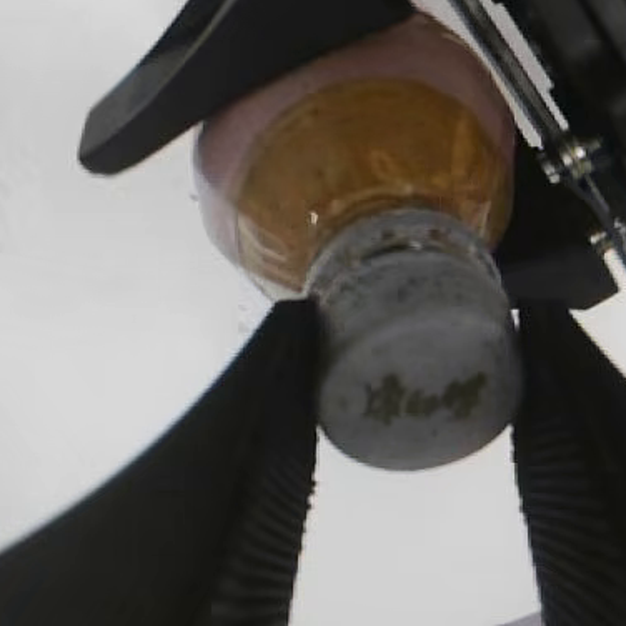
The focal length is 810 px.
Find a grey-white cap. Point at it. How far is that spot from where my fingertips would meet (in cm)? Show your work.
Where the fingertips would meet: pixel (420, 367), depth: about 12.1 cm
Grey-white cap: pixel (418, 388), depth: about 10.3 cm
Forward = object depth - fingertip depth = 10.3 - 12.1 = -1.8 cm
Right of the fingertips: about 0.0 cm
Down from the fingertips: about -0.1 cm
Distance = sqrt(forward^2 + right^2 + down^2) = sqrt((-1.8)^2 + 0.0^2 + (-0.1)^2) = 1.8 cm
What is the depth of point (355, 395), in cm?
10.3
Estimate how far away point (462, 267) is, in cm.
10.7
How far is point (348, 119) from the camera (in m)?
0.131
